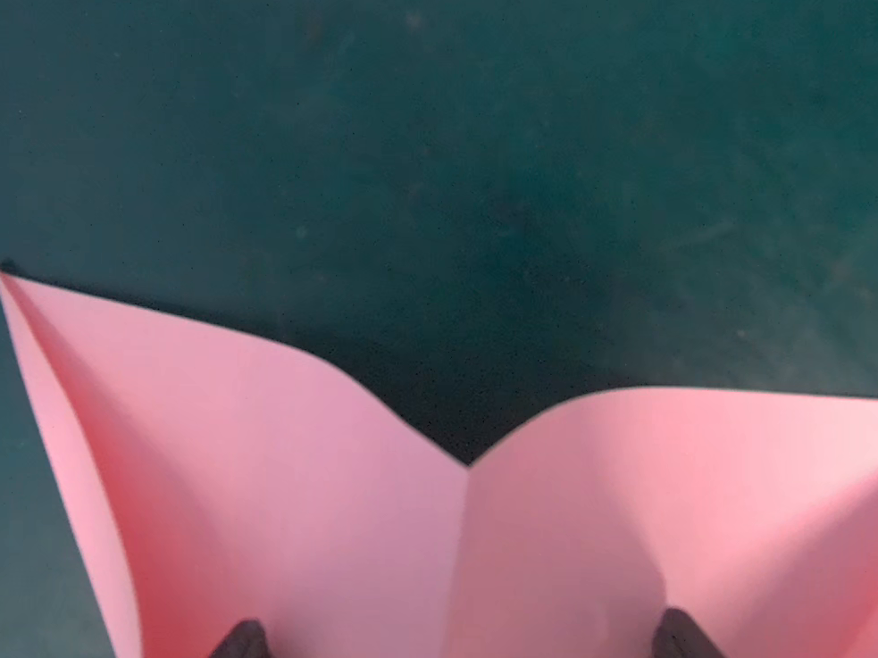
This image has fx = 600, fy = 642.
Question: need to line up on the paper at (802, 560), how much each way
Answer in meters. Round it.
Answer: Right 0.05 m, up 0.01 m

